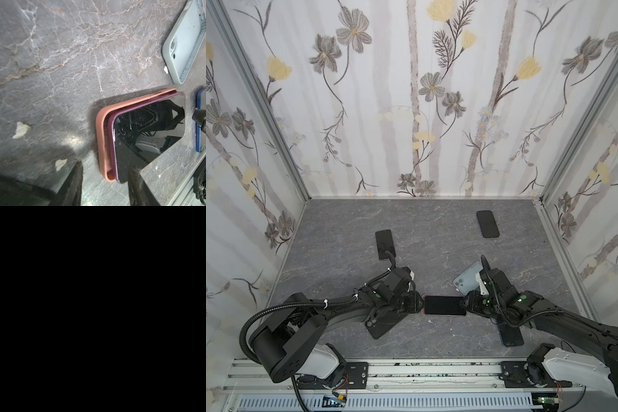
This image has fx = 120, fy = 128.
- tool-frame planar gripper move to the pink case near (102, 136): left by 2 mm; up by 13 mm
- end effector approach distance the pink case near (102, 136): 21 mm
